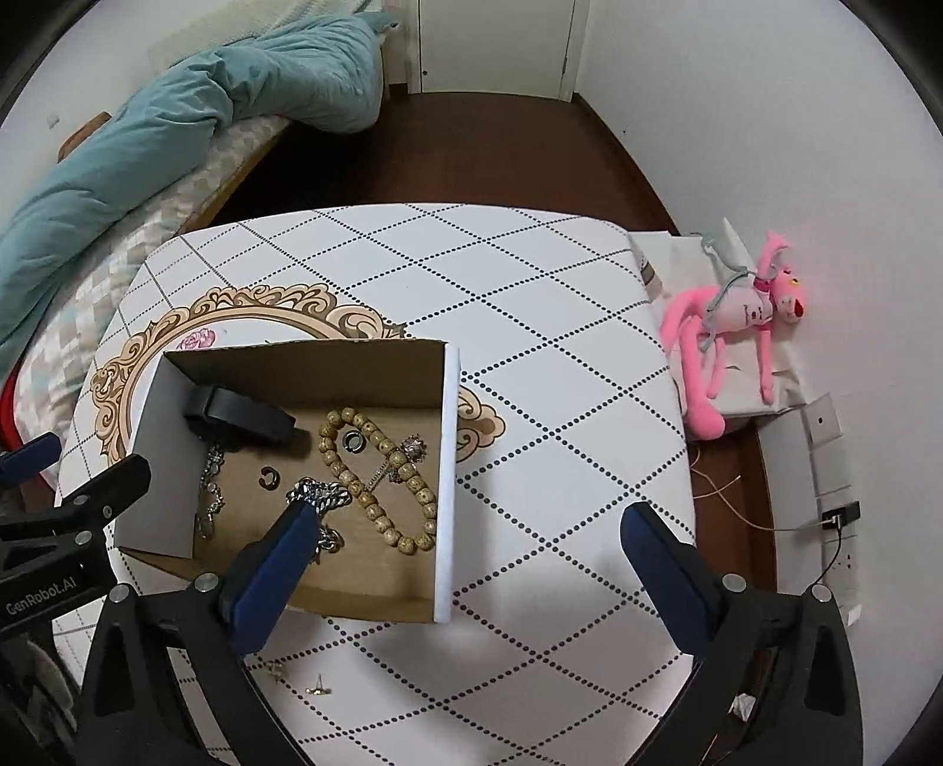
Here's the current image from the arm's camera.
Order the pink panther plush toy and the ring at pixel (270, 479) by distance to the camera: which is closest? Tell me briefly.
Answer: Should be the ring.
